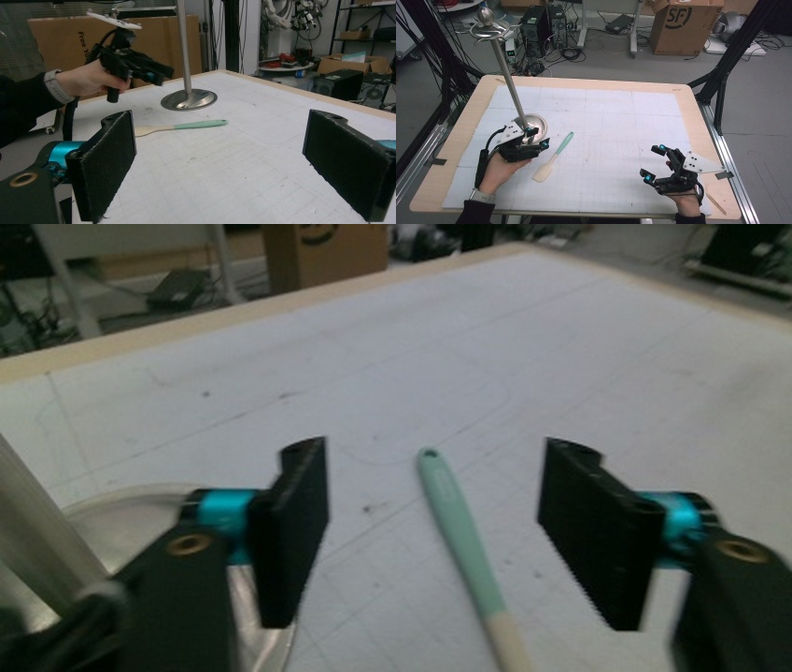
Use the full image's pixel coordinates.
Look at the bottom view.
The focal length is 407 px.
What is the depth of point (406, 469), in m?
0.239
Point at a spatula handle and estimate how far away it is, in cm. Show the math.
Location: (461, 540)
Edges: (457, 569), (486, 556)
Apparent size = sqrt((486 - 457)^2 + (569 - 556)^2) = 32 px
Actual size ≈ 1.6 cm
Depth = focal length * actual size / apparent size = 407 * 1.6 / 32 = 20.4 cm
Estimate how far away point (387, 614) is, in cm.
17.1
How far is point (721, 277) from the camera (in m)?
2.547
